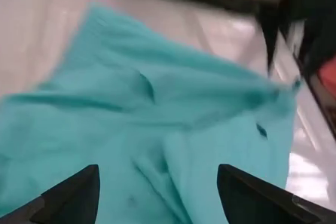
- what is distance of the teal cloth at pixel (149, 109) to the camera
(Unit: inches) Just the number.
= 14.5
- Does the hand's line of travel pass the teal cloth at pixel (149, 109) at a distance of 1 inch or less? (yes/no)
= No
